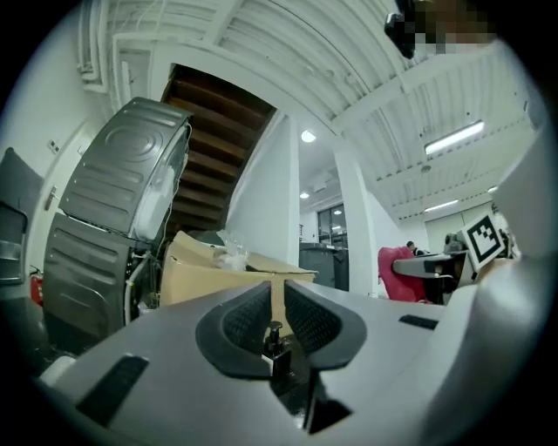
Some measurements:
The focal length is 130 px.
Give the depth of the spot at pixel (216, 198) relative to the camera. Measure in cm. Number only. 193.8
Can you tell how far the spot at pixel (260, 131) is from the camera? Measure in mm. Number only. 1464
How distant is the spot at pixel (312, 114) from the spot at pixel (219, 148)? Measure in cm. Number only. 116.1
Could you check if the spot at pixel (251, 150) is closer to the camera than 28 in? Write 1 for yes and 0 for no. 0
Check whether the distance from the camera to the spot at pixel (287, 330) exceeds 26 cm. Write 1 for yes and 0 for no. 1
